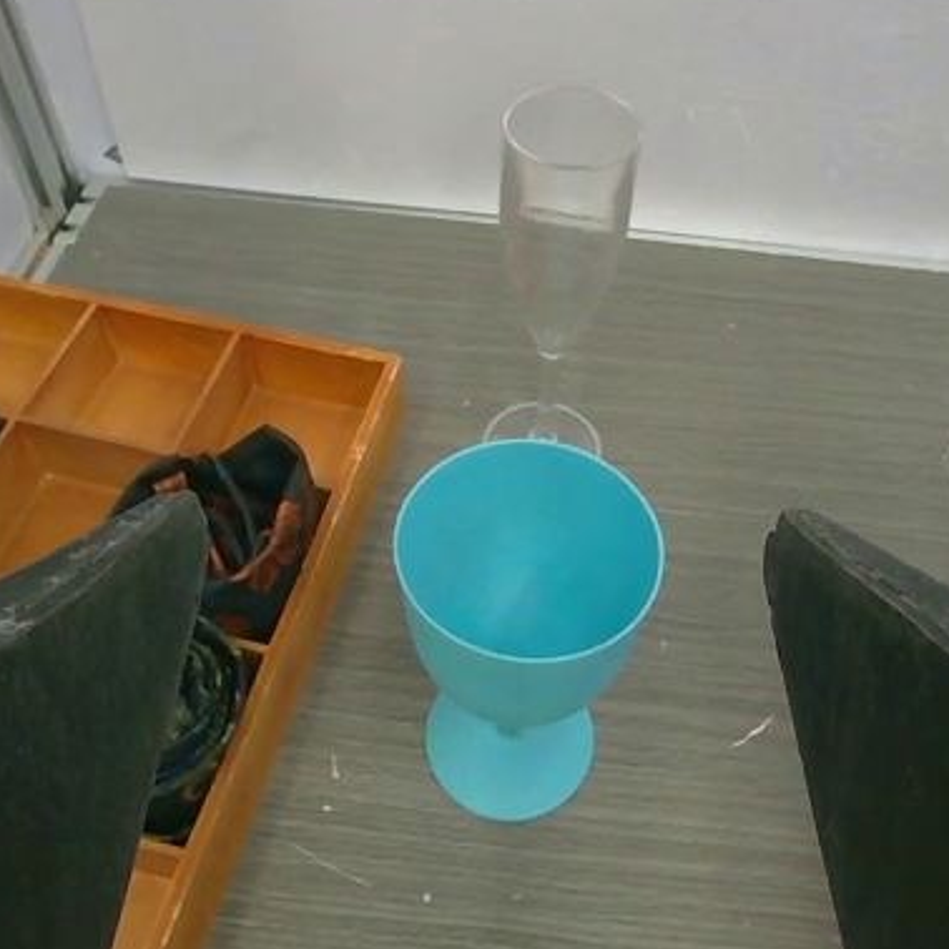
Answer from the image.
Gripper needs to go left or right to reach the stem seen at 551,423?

The answer is right.

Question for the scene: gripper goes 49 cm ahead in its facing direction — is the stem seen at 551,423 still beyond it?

Nope.

